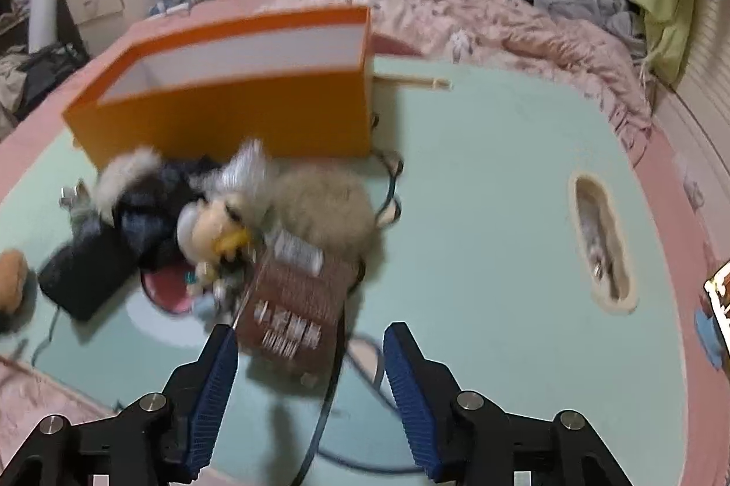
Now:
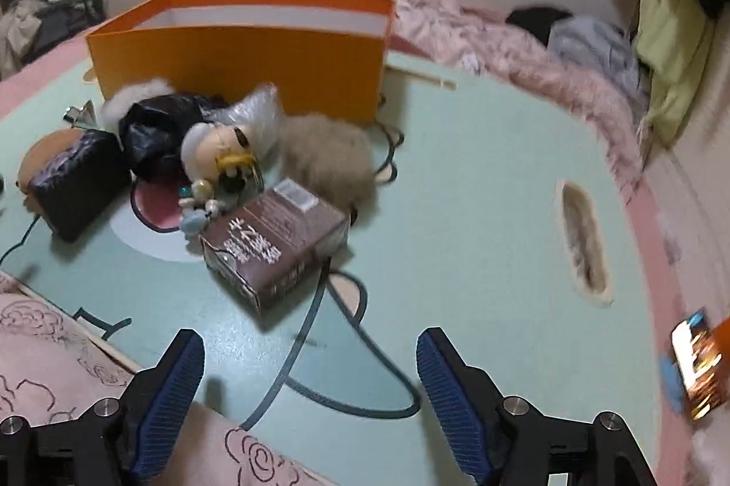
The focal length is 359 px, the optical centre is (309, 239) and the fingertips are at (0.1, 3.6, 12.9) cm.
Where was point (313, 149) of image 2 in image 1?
[308, 214]
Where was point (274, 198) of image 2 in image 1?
[279, 267]
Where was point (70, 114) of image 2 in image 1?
[65, 197]
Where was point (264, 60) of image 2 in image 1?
[244, 111]
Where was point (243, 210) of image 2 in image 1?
[251, 286]
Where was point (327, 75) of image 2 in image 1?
[312, 117]
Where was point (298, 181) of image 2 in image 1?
[300, 238]
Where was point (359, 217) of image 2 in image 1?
[368, 269]
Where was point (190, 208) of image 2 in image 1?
[199, 293]
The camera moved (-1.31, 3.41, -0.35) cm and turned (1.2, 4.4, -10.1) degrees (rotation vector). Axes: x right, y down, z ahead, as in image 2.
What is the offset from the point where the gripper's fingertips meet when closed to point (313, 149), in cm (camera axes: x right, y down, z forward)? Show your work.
Same point in image 1: (308, 214)
Lens distortion: small
Without the rotation = (308, 214) rotated by (-1.2, -4.4, 10.1) degrees = (284, 219)
Parallax in y = 219 - 149 = 70 px
Pixels from centre = 219 - 239 = -20 px
Depth = (focal length · move down - pixels from centre · move ahead) / parallax = (359 · 3.41 - (-20) · (-0.35)) / 70 = (1224.19 - 7) / 70 = 1217.19 / 70 = 17.4 cm
Right of the camera = (x - centre x) · depth / focal length = (313 - 309) · 17.4 / 359 = 0.2 cm
Down from the camera = (y - centre y) · depth / focal length = (149 - 239) · 17.4 / 359 = -4.4 cm
Offset = (right, down, depth) - fingertips = (0.2, -4.4, 17.4) - (0.1, 3.6, 12.9) = (0.1, -8.0, 4.5) cm
Would the fingertips close on that exact spot? no
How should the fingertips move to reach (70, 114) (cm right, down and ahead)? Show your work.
Same point in image 1: (65, 197)
Lens distortion: too large to triangulate
Depth ≈ 22.0 cm
Right of the camera ≈ -18.5 cm
Down from the camera ≈ -9.6 cm
Offset = (right, down, depth) - fingertips = (-18.5, -9.6, 22.0) - (0.1, 3.6, 12.9) = (-18.6, -13.2, 9.1) cm
Would the fingertips close on that exact spot? no
